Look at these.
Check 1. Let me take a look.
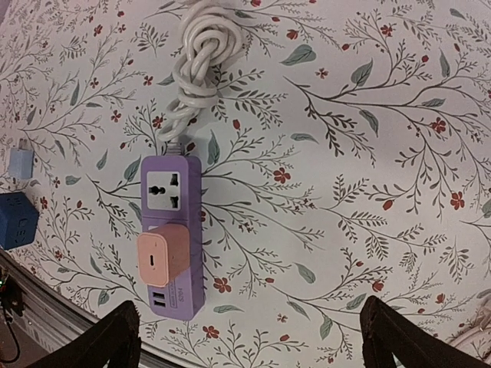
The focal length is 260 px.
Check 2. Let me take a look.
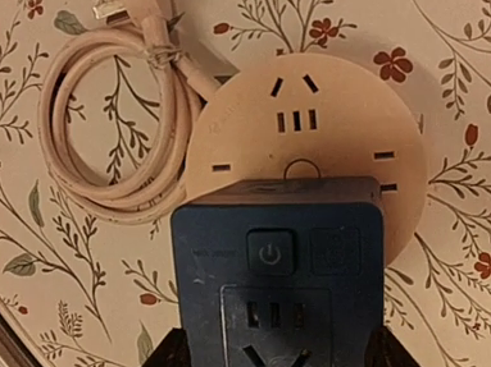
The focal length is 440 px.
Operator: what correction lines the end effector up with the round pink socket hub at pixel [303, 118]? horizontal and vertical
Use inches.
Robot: Right: 0.4 inches, up: 0.6 inches.
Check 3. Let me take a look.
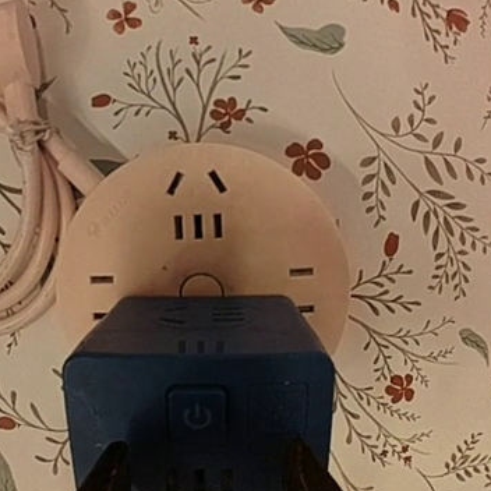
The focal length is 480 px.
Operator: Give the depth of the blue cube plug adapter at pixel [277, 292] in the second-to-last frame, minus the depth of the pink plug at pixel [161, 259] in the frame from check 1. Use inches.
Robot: -2.6 inches.
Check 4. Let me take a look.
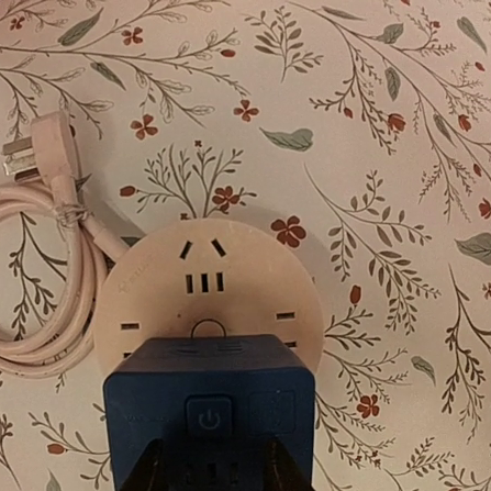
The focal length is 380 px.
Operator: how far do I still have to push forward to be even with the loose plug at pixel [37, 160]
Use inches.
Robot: 3.8 inches.
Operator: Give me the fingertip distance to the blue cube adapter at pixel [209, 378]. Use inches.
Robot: 0.9 inches.
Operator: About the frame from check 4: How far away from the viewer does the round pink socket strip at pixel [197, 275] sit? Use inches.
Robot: 6.2 inches.
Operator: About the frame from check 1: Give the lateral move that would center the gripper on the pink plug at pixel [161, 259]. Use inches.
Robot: Left: 2.5 inches.
